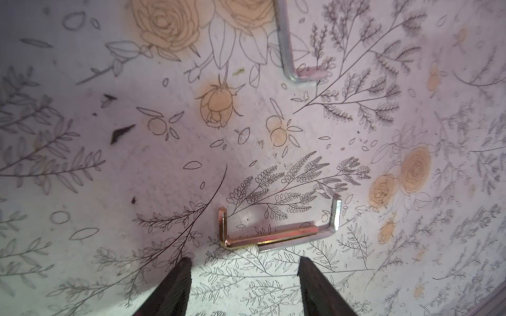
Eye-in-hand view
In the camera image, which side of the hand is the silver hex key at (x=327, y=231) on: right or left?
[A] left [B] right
[B] right
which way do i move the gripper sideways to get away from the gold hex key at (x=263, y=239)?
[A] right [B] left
[B] left
